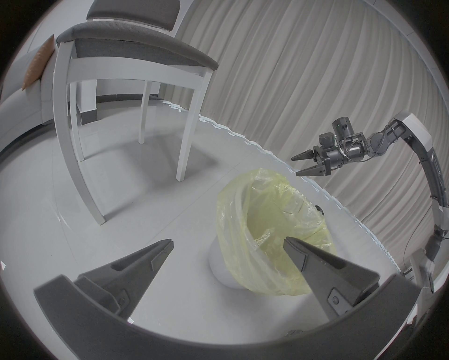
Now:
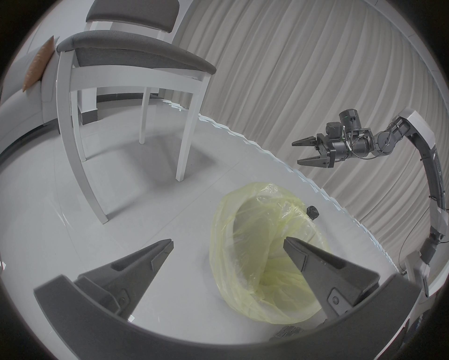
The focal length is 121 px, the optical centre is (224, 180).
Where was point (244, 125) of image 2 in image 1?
[245, 126]
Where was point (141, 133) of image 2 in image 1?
[140, 133]
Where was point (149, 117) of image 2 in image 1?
[149, 118]
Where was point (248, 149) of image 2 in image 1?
[249, 149]
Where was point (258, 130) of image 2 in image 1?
[258, 131]
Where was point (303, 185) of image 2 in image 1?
[305, 186]
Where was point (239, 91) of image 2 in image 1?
[239, 92]
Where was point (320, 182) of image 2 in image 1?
[321, 182]
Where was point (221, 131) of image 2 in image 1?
[222, 132]
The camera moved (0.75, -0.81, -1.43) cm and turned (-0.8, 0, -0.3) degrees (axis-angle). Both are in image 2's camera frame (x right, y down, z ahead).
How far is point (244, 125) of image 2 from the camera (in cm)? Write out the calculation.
In image 1: (245, 126)
Lens distortion: small
Corrected for the turn = (245, 126) rotated by (0.8, 0, 0.3) degrees = (245, 124)
Disparity in x = 245 - 244 = 1 px, too small to triangulate
Estimated depth ~ 129.2 cm
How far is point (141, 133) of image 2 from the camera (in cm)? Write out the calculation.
In image 1: (140, 133)
Lens distortion: too large to triangulate
Estimated depth ~ 56.4 cm
